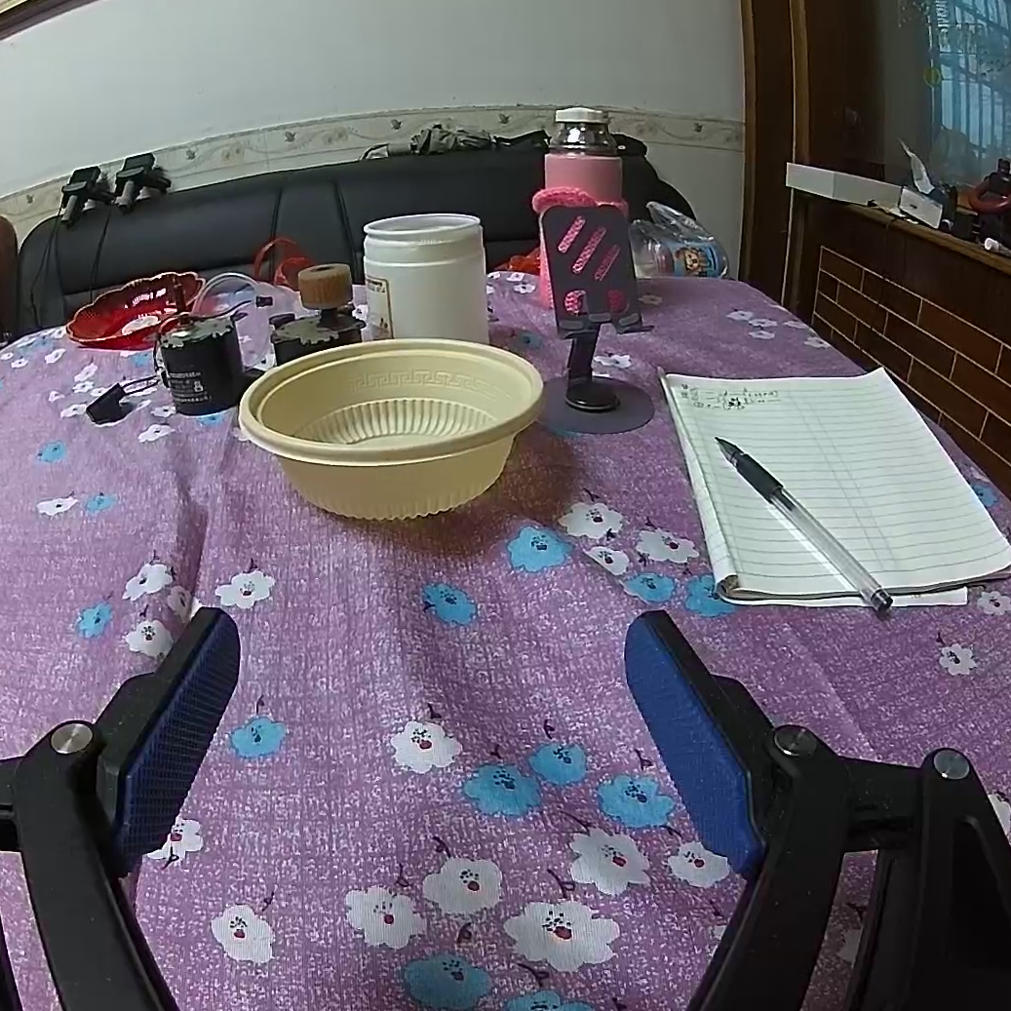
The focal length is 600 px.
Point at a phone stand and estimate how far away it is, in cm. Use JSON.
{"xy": [587, 308], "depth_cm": 33.9}
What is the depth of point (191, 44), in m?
1.30
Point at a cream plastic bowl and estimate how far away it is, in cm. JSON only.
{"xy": [392, 425], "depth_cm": 33.5}
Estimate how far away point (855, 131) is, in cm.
98.2
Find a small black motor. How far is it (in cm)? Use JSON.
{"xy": [197, 367], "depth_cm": 38.4}
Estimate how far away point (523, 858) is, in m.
0.14
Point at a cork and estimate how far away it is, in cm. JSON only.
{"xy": [323, 287], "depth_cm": 35.1}
